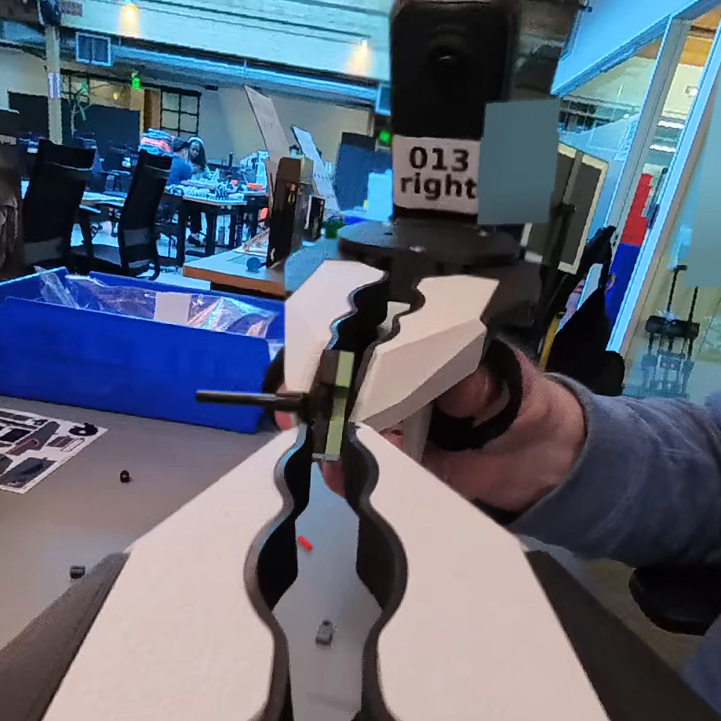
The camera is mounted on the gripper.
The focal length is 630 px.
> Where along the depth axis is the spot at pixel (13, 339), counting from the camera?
Approx. 24.0in.
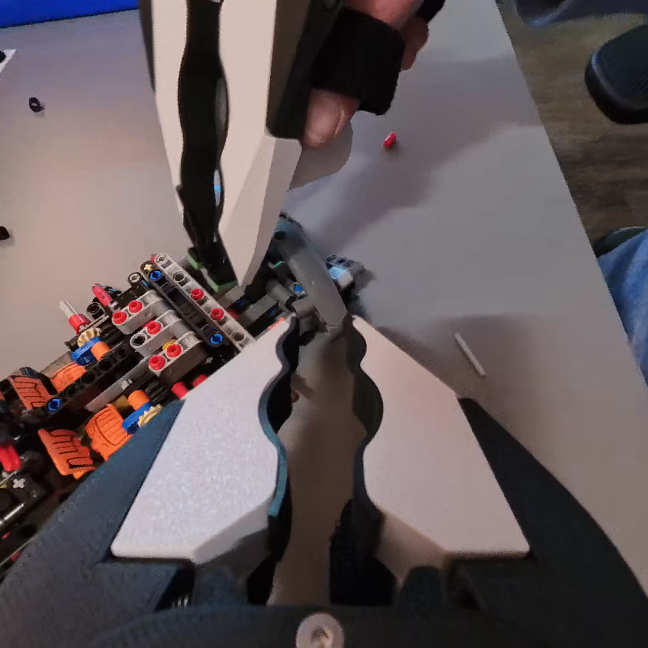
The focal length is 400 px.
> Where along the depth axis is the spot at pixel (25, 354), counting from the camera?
Approx. 8.3in.
